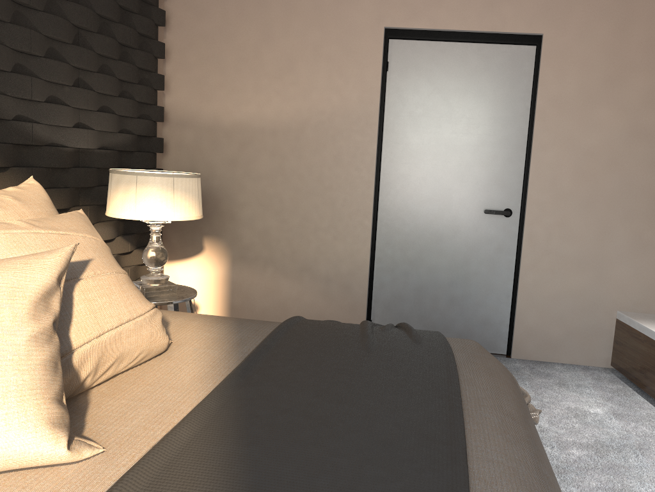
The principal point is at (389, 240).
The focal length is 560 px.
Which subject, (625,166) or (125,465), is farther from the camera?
(625,166)

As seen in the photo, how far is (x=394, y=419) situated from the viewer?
1.31 meters

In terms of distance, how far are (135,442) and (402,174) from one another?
281cm

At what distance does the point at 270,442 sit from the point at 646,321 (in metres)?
2.89

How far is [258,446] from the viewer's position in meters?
1.13

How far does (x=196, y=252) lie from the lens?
3.92 metres

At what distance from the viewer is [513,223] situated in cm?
371

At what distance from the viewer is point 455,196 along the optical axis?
373 cm

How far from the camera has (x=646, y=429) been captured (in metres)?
2.81

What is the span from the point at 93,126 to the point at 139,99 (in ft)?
1.55

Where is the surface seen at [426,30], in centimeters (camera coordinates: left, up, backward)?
(-24, 135, -361)

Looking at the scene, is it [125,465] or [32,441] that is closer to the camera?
[32,441]

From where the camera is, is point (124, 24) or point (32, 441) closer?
point (32, 441)

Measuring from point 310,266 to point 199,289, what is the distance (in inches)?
32.3

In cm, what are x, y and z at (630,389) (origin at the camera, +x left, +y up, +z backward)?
(-143, -88, -335)

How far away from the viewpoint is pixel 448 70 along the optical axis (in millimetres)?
3639

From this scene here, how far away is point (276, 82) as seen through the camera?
3.72 metres

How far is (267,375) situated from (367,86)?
256 cm

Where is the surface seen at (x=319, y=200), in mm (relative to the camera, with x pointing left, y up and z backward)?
(469, 270, -3779)

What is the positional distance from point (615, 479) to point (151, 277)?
2.37 m

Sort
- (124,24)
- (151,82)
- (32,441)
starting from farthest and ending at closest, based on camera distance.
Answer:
(151,82), (124,24), (32,441)

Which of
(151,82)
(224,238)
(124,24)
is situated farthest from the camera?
(224,238)

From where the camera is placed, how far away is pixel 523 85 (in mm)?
3599
